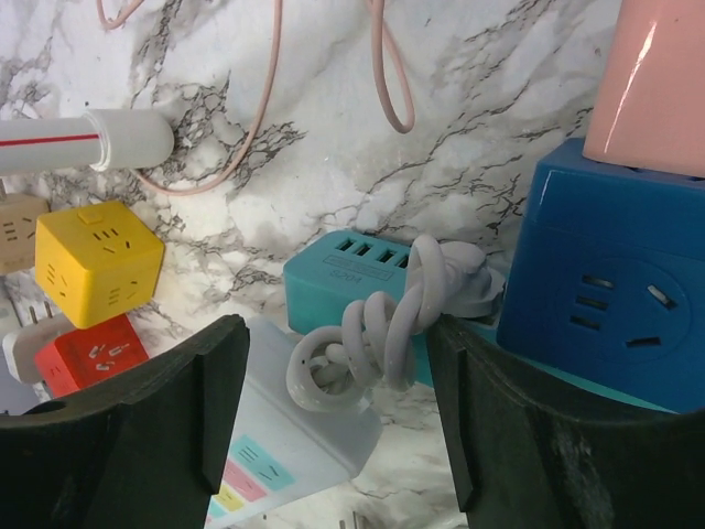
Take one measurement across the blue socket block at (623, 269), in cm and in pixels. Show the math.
True size ≈ 5.9 cm
Edge pixels: (596, 381), (648, 170)
Size in the image = √((648 - 596)² + (381 - 170)²) = 217 px
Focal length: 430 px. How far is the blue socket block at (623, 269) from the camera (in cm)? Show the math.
Depth = focal length × true size / size in the image = 430 × 5.9 / 217 = 11.7 cm
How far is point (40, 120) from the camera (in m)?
0.210
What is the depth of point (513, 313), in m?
0.131
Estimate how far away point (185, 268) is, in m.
0.312
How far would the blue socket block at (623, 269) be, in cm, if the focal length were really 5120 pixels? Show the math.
Depth = focal length × true size / size in the image = 5120 × 5.9 / 217 = 139.2 cm
